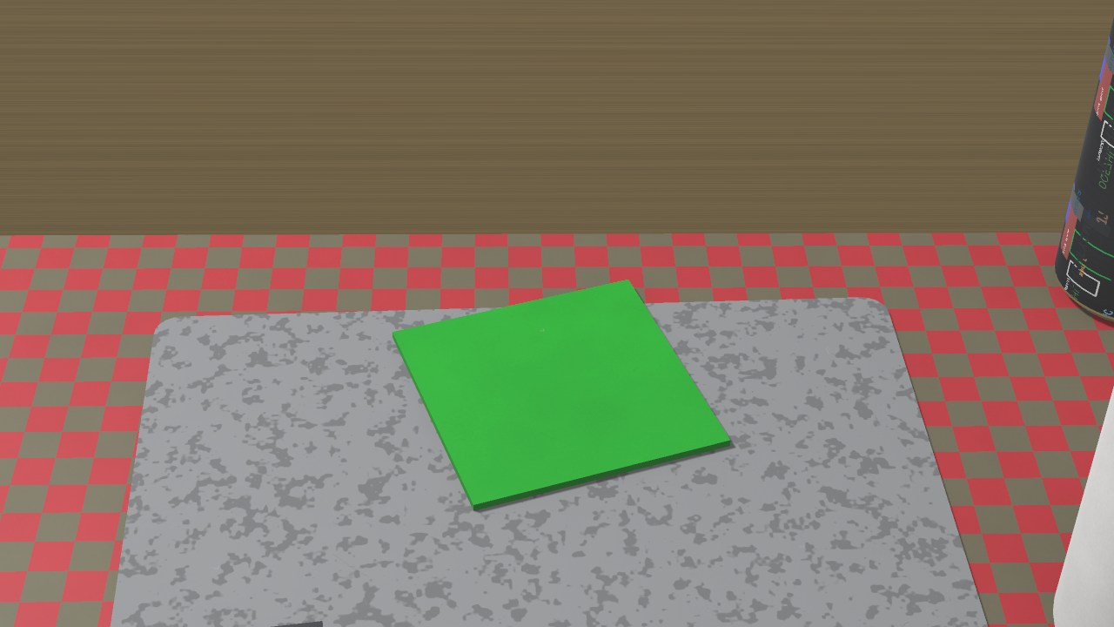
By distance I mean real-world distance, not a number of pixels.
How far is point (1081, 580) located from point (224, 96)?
0.678m

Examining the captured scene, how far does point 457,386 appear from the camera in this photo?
63.4 centimetres

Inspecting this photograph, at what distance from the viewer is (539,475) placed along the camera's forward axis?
60.2cm

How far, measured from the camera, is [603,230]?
115.8 centimetres

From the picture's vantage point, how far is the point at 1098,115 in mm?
636

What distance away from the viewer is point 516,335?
2.148 ft

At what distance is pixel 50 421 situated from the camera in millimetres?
623

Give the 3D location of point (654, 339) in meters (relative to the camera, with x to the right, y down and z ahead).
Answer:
(0.034, 0.009, 0.655)

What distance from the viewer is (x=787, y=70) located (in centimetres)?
108.8

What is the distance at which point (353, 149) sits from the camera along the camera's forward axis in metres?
1.114

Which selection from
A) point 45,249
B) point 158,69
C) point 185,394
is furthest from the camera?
point 158,69

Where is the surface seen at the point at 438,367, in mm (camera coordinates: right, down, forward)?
(-41, 18, 641)

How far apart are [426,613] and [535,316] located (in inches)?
5.46

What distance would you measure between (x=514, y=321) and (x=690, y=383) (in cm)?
6.8

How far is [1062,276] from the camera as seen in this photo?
0.679 m

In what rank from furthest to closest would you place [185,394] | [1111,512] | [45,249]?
[45,249] → [185,394] → [1111,512]

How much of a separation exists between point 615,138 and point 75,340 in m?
0.516

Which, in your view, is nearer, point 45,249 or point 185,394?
point 185,394

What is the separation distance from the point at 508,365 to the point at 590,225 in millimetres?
519

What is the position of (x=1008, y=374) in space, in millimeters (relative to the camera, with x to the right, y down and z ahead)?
(156, 21, 650)

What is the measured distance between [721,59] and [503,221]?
0.561ft

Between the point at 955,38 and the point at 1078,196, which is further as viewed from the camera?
the point at 955,38

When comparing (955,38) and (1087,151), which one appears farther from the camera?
(955,38)
